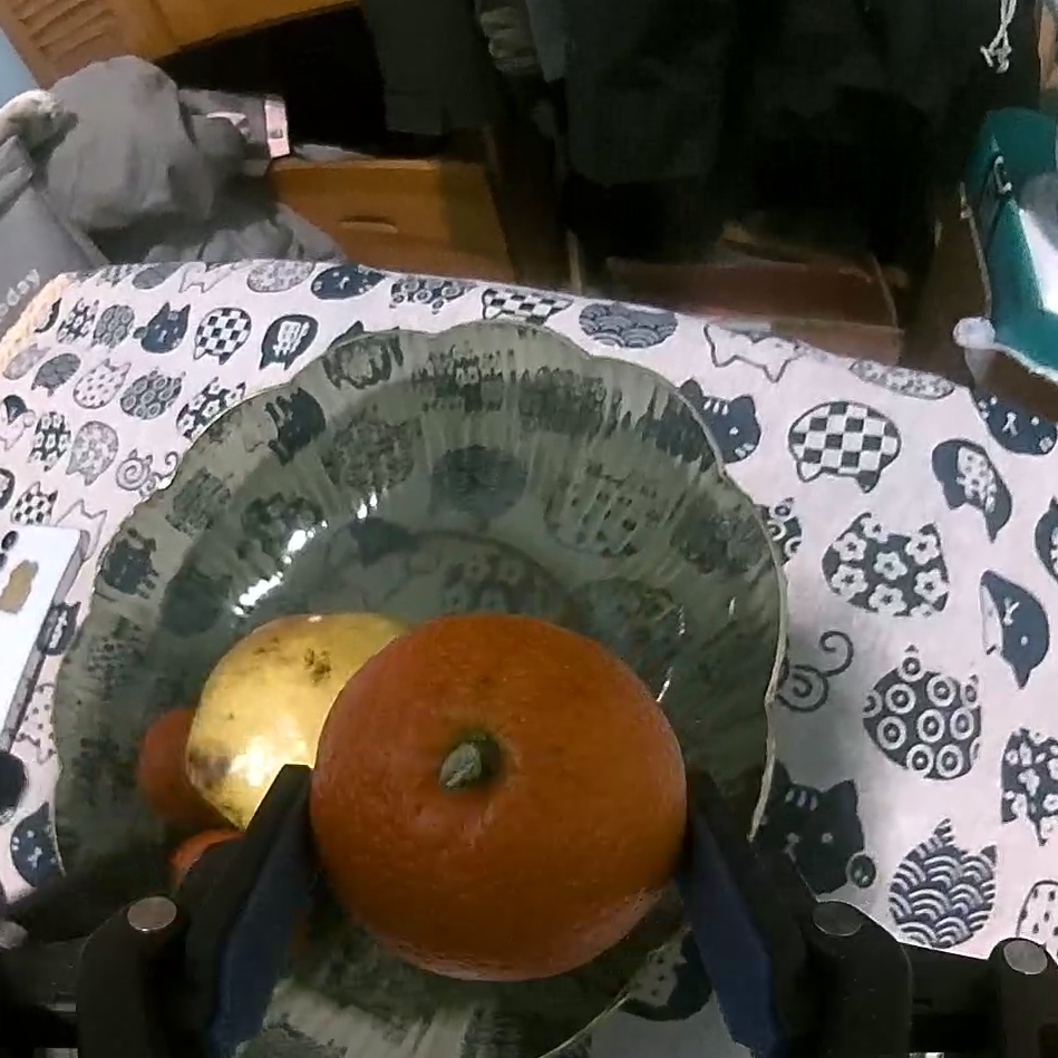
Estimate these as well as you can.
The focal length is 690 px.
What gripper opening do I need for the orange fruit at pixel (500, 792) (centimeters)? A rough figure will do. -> approximately 6 centimeters
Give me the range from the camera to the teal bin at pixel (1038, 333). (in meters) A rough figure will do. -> approximately 0.26 meters
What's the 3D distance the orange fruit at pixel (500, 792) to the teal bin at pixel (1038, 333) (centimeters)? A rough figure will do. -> approximately 38 centimeters
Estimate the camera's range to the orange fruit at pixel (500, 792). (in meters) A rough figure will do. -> approximately 0.09 meters
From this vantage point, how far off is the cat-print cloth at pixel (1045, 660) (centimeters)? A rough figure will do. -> approximately 17 centimeters
